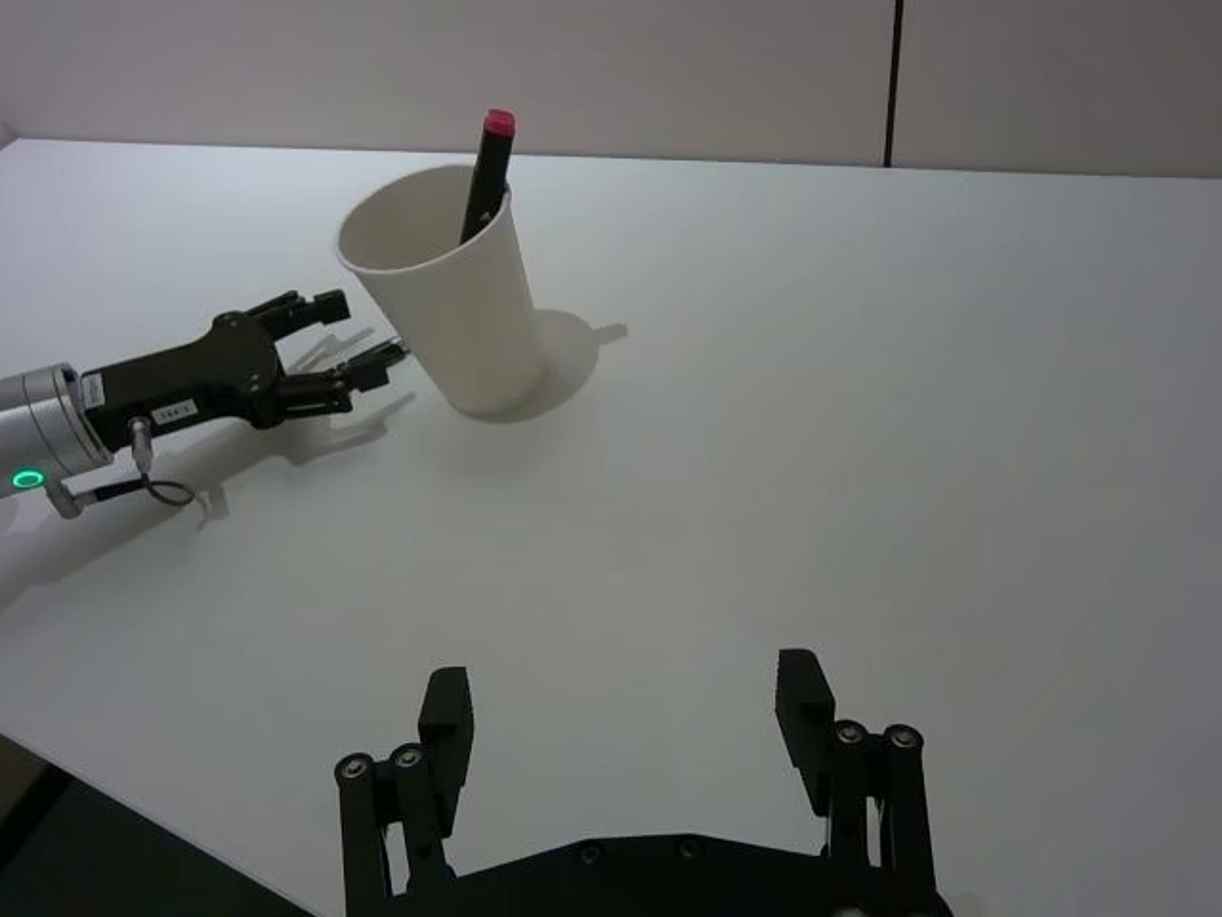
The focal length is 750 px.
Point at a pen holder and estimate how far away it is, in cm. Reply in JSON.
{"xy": [455, 300], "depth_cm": 35.2}
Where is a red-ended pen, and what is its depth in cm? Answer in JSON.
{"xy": [485, 195], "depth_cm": 35.8}
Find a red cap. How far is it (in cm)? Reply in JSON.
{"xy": [499, 123], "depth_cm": 33.8}
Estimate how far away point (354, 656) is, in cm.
35.2
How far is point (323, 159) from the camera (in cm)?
67.4
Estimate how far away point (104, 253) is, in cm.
65.9
